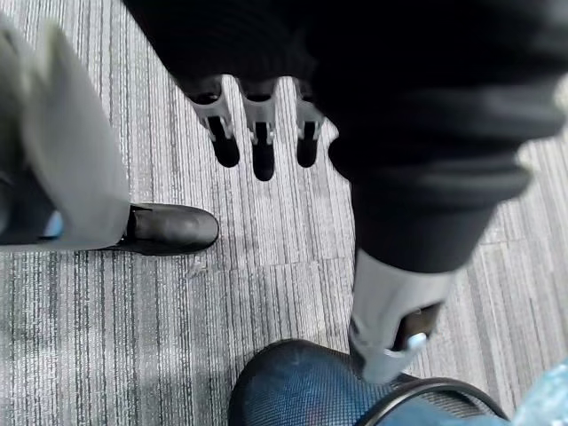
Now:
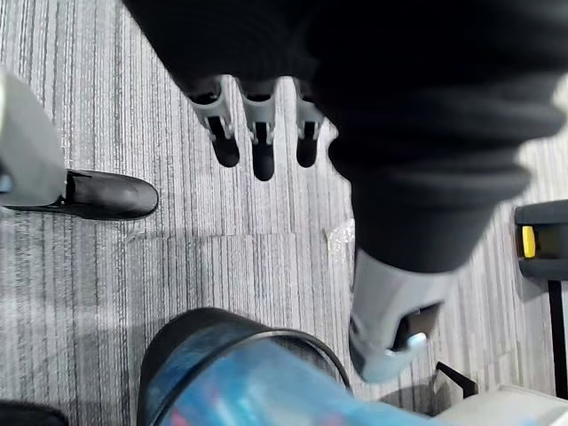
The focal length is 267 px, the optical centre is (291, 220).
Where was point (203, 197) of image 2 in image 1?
[263, 222]
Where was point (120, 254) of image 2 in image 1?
[181, 292]
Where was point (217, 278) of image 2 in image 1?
[284, 313]
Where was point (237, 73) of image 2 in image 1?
on the gripper
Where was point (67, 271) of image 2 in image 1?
[127, 314]
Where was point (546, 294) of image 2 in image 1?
out of view
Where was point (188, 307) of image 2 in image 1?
[255, 350]
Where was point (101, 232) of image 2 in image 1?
[162, 269]
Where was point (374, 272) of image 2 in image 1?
on the gripper
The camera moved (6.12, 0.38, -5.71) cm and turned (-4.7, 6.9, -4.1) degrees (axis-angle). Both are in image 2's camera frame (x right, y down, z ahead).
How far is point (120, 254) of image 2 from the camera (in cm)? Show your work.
Same point in image 1: (181, 292)
Lens distortion: small
With the camera's turn undone = (181, 292) rotated by (4.7, -6.9, 4.1) degrees = (139, 263)
Disparity in x = 139 − 120 = 19 px
Pixels from centre = 139 − 291 = -152 px
Depth = (focal length × move right − pixels from centre × move ahead) ÷ disparity = (267 × 6.12 − (-152) × (-5.71)) ÷ 19 = (1634.04 − 867.92) ÷ 19 = 766.12 ÷ 19 = 40.3 cm
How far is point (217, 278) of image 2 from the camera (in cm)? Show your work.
Same point in image 1: (284, 313)
Lens distortion: small
With the camera's turn undone = (284, 313) rotated by (4.7, -6.9, 4.1) degrees = (246, 288)
Disparity in x = 246 − 217 = 29 px
Pixels from centre = 246 − 291 = -45 px
Depth = (focal length × move right − pixels from centre × move ahead) ÷ disparity = (267 × 6.12 − (-45) × (-5.71)) ÷ 29 = (1634.04 − 256.95) ÷ 29 = 1377.09 ÷ 29 = 47.5 cm
